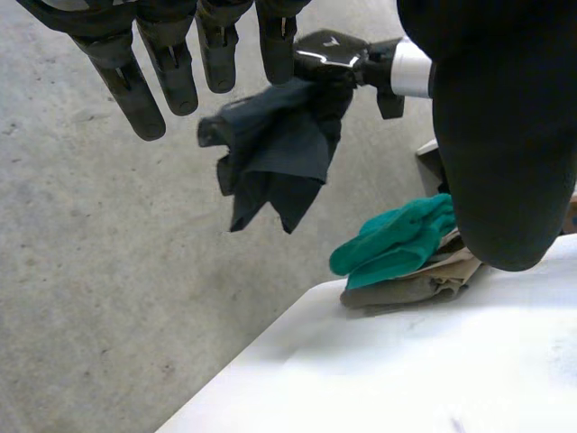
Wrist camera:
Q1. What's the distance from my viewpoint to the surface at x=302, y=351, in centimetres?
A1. Roughly 62.9 cm from the viewpoint.

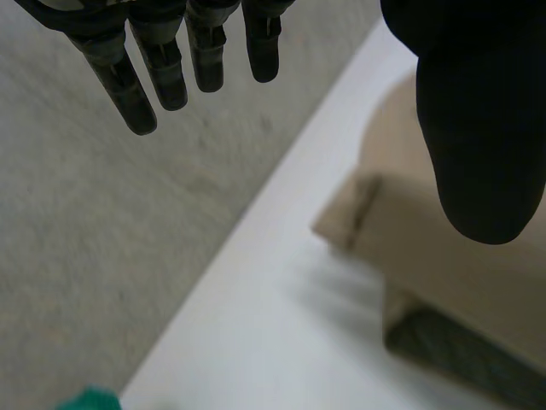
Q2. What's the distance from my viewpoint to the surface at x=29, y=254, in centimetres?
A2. Roughly 53.0 cm from the viewpoint.

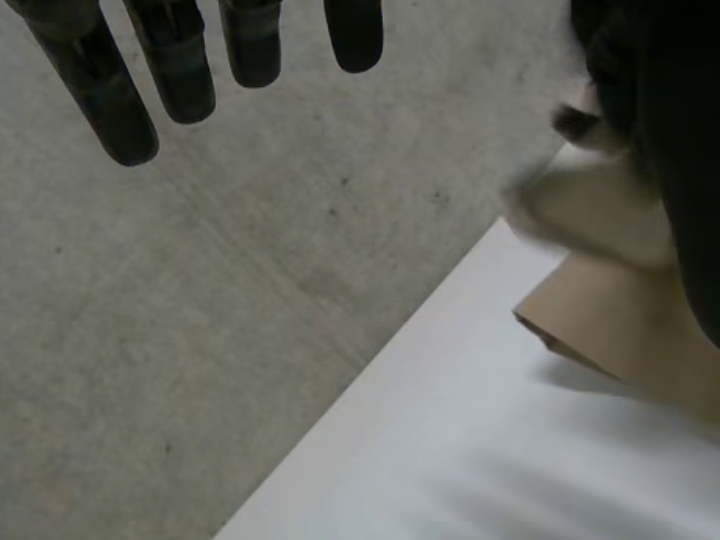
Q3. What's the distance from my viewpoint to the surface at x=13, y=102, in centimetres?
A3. Roughly 61.2 cm from the viewpoint.

